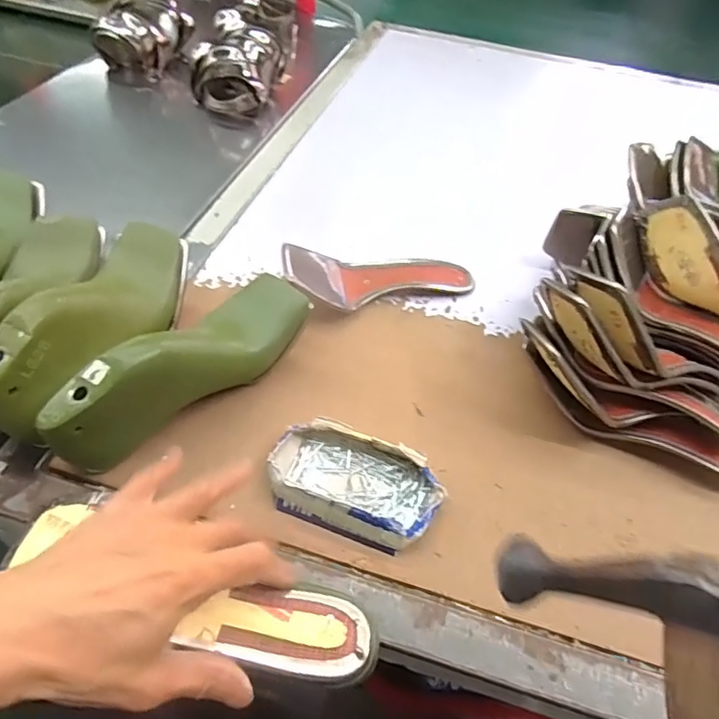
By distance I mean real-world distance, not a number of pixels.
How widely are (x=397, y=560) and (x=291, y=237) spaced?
0.392m

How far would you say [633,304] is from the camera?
0.520m

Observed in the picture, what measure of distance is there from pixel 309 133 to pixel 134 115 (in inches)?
14.01

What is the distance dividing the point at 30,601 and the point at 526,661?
0.988ft

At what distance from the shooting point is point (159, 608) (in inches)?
9.91

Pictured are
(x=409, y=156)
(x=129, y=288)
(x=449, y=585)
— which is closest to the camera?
(x=449, y=585)

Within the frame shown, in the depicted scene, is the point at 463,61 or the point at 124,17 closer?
the point at 124,17

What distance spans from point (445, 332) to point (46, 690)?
17.15 inches

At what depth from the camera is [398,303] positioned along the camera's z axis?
1.892 ft

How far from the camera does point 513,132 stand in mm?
889

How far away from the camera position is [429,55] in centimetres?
100.2

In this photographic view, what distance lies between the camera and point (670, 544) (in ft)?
1.405

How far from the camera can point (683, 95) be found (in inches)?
40.49

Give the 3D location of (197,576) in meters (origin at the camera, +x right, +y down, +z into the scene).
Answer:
(-0.081, 0.108, 0.264)

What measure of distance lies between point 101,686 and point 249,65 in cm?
79.1

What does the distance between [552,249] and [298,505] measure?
0.400 m

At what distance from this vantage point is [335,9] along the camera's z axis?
138.6 cm

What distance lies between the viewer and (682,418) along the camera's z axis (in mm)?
468

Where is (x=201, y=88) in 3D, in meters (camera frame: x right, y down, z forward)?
(-0.238, -0.409, 0.804)

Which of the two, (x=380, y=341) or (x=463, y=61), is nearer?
(x=380, y=341)

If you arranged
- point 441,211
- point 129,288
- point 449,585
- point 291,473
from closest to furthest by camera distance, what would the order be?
point 449,585
point 291,473
point 129,288
point 441,211

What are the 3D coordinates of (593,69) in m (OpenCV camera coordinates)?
(0.460, -0.572, 1.047)

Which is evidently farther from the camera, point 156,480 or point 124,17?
point 124,17
